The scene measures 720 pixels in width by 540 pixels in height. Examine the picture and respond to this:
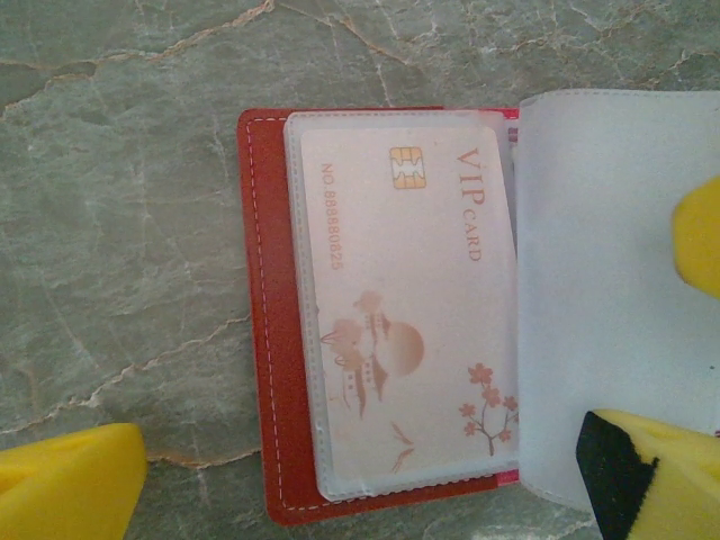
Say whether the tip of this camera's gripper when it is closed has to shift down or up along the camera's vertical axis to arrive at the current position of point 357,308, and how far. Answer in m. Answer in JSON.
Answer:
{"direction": "up", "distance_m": 0.026}

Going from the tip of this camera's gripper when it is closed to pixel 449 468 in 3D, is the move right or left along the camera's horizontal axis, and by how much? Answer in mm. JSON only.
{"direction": "right", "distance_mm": 22}

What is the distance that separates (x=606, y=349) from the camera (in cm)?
10.1

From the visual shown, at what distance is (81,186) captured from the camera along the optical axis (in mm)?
114

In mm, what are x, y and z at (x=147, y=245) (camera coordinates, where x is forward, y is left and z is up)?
(114, 53, 7)

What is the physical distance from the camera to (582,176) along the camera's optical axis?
10.4 cm

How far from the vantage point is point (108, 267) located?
0.367ft

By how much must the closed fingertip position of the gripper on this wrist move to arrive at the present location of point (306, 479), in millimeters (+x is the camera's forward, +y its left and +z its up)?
(10, 12, -14)

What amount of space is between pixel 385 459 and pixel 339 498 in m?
0.014

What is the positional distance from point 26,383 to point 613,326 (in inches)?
5.48

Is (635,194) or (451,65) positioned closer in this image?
(635,194)

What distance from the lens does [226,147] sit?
0.121 m

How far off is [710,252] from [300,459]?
92mm

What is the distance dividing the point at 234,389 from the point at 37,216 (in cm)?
6.7

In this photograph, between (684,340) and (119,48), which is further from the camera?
(119,48)

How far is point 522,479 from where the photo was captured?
0.110 metres

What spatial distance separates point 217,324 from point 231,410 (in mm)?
22

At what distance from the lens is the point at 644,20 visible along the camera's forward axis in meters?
0.147

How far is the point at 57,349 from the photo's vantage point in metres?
0.107

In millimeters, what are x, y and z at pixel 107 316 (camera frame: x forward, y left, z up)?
(110, 62, -11)

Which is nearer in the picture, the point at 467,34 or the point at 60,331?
the point at 60,331

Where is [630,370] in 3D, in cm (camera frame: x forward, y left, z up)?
(9.9, -6.2, -2.2)

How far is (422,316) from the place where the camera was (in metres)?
0.110

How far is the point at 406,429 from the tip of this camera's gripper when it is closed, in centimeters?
1.6
